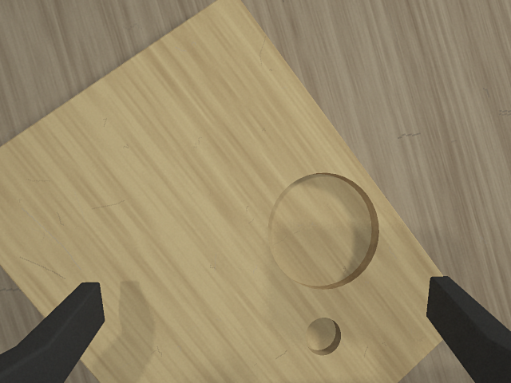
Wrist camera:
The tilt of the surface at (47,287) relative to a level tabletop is 0 deg.
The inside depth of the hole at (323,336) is 0.005 m.
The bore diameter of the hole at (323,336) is 0.014 m.
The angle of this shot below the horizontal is 80 deg.
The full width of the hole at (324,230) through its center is 0.043 m.
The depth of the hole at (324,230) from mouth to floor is 0.006 m.
